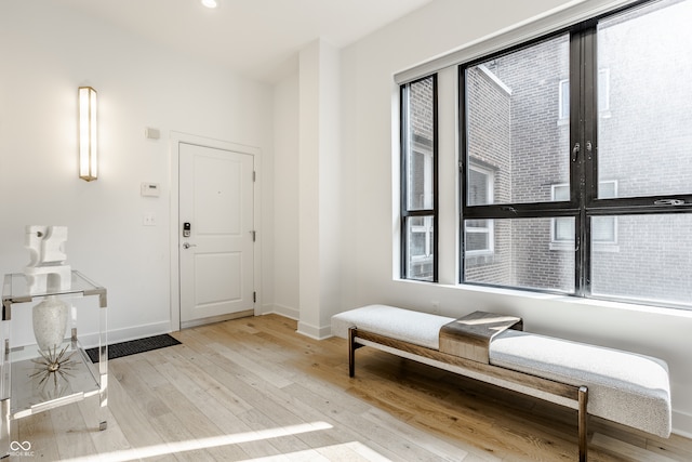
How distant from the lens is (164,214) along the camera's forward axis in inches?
139

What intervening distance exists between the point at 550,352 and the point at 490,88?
1.97m

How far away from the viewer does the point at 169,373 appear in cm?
256

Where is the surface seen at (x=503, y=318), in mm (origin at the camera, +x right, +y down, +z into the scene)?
(1026, 571, 2264)

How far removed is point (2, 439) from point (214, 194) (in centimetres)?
263

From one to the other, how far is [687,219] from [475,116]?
1.48 metres

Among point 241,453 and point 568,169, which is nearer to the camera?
point 241,453

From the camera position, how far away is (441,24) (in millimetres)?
2787

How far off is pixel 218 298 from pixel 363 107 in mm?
2614

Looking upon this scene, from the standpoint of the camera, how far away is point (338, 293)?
3.58 metres

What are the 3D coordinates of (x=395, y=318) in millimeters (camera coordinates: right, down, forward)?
(359, 640, 2537)

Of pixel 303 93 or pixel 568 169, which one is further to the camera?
pixel 303 93

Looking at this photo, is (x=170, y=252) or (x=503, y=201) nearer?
(x=503, y=201)

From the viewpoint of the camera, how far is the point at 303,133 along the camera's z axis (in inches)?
141

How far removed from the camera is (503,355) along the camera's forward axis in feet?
6.14

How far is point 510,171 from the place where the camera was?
2576 millimetres

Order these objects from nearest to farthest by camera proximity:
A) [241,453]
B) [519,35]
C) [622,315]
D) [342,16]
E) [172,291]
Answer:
[241,453]
[622,315]
[519,35]
[342,16]
[172,291]

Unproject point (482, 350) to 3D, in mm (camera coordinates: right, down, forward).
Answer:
(763, 664, 1938)

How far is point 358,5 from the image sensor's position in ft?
9.55

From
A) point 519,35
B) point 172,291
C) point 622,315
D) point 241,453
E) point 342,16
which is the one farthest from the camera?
point 172,291

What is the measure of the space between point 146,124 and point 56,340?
7.16ft

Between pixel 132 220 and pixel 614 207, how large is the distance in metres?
3.88

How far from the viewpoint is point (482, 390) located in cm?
230
